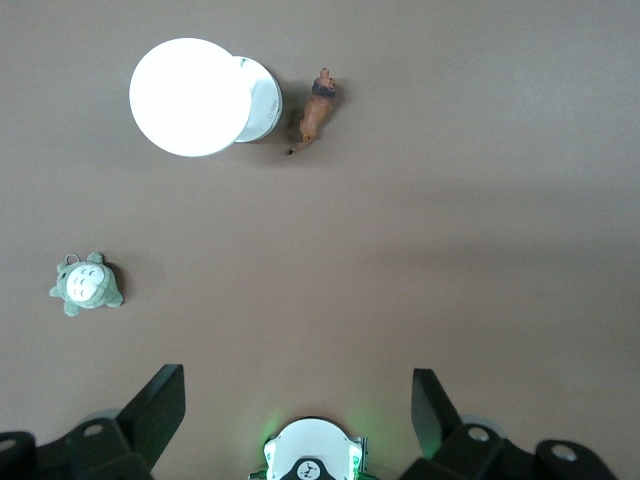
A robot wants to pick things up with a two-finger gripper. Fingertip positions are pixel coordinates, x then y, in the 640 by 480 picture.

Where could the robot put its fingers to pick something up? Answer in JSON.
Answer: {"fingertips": [[305, 97], [335, 109]]}

